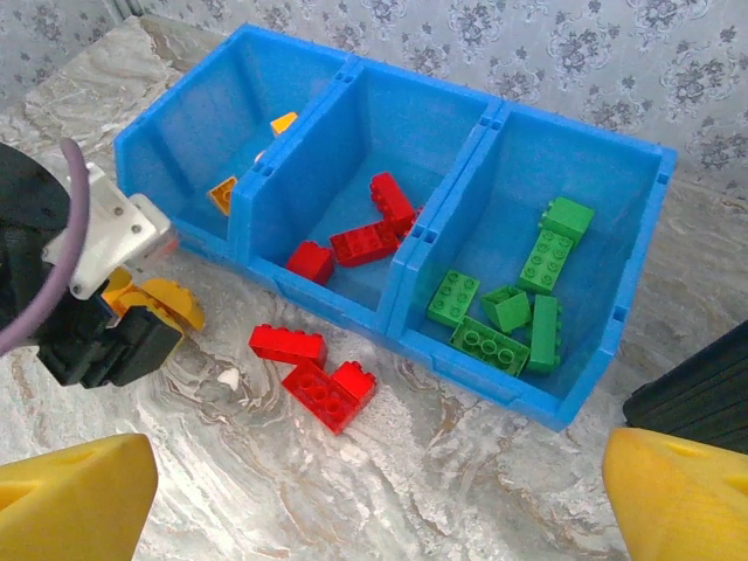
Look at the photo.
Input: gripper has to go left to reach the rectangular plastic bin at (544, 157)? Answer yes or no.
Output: No
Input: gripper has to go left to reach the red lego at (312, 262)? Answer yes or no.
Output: Yes
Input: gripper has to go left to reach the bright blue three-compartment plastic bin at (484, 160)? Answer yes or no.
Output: No
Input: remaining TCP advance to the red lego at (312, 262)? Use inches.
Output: Approximately 12.9 in
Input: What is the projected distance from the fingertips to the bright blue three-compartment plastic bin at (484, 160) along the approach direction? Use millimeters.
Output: Approximately 321 mm
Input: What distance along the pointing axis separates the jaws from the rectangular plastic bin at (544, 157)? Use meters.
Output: Approximately 0.369 m
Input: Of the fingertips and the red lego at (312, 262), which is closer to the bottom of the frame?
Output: The fingertips
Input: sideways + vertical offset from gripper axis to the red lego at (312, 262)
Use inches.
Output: Left 2.3 in, down 3.8 in
